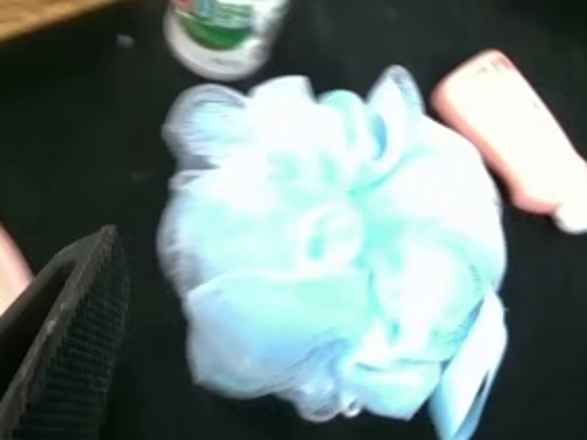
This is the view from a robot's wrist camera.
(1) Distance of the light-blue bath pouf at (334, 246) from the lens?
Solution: Looks like 23.0 centimeters.
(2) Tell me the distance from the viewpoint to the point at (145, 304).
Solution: Its depth is about 29.3 centimeters.
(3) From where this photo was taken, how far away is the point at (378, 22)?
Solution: I'd estimate 40.6 centimeters.
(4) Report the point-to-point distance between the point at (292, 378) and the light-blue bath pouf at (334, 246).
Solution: Approximately 4.8 centimeters.
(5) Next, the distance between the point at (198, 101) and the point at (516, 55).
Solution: The distance is about 25.3 centimeters.
